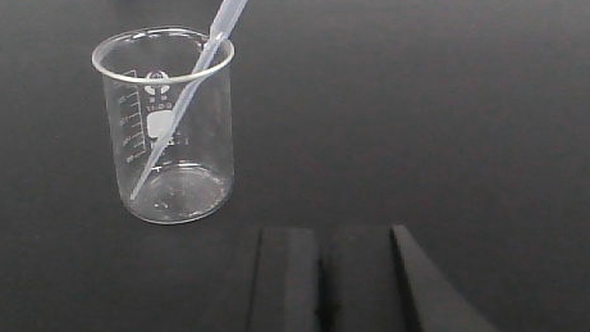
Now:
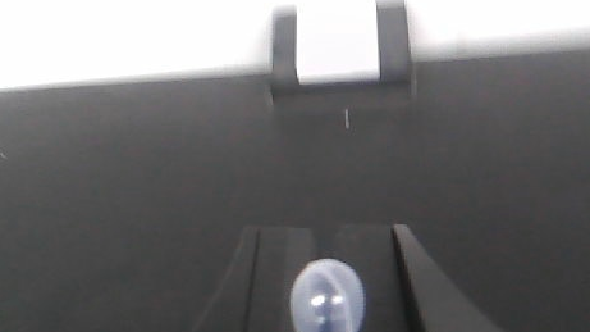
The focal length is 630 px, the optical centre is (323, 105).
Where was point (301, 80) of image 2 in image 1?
out of view
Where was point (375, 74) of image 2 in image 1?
out of view
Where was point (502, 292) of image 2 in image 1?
[281, 51]
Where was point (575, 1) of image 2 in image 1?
out of view
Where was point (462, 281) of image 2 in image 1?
[255, 47]
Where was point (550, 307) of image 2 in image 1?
[310, 55]
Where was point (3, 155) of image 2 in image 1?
out of view
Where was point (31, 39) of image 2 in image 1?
out of view
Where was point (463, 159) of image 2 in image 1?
[261, 1]
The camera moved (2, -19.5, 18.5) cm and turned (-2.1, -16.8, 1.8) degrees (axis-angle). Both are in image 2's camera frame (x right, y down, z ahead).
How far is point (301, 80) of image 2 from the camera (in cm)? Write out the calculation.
Same point in image 1: out of view, so can't triangulate
Depth by eye ~ 65.1 cm
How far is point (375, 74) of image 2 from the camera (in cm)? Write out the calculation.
Same point in image 1: out of view, so can't triangulate
Depth by eye ~ 64.1 cm
